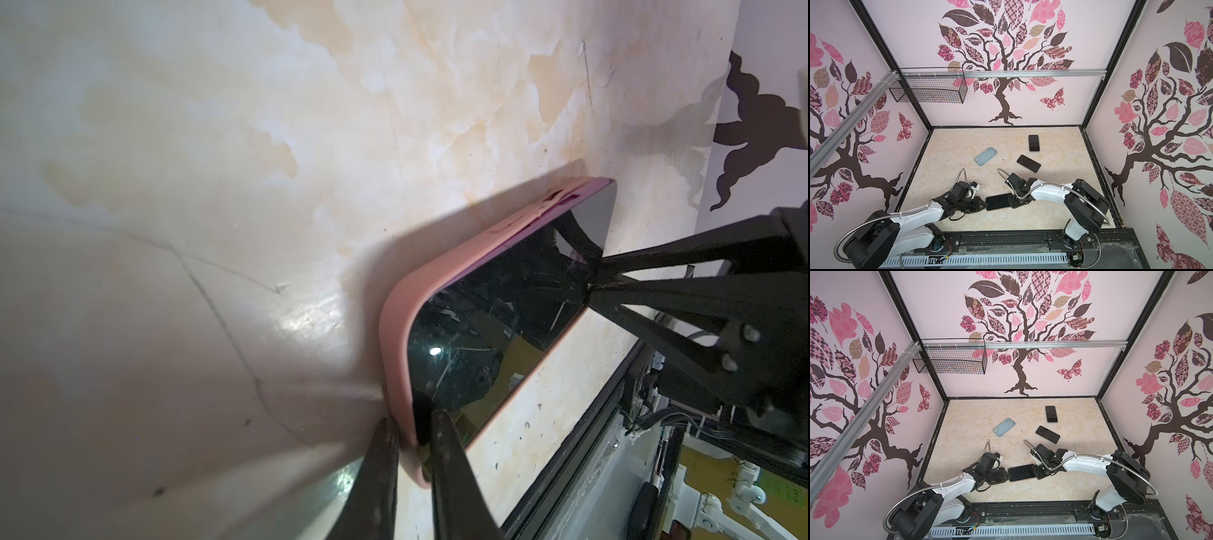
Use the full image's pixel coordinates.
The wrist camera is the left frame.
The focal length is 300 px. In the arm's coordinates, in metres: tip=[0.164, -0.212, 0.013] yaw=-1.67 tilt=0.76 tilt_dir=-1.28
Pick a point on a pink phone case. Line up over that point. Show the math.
Pink phone case: at (397, 331)
Where the gripper would land: (409, 437)
Gap right in the image ≈ -0.007 m
Gap up in the image ≈ 0.037 m
Image right, in the arm's axes = (cos(yaw), sin(yaw)) = (cos(-1.67), sin(-1.67)) = (-0.099, -0.995)
Image up, in the arm's axes = (-sin(yaw), cos(yaw)) = (0.995, -0.099)
Move = gap right × image right + gap up × image up = -0.007 × (-0.099, -0.995) + 0.037 × (0.995, -0.099) = (0.038, 0.003) m
New position = tip + move = (0.164, -0.212) + (0.038, 0.003) = (0.202, -0.209) m
Length of the move = √(0.038² + 0.003²) = 0.038 m
Lined up already (within 0.02 m)? 0.038 ≥ 0.02, so no
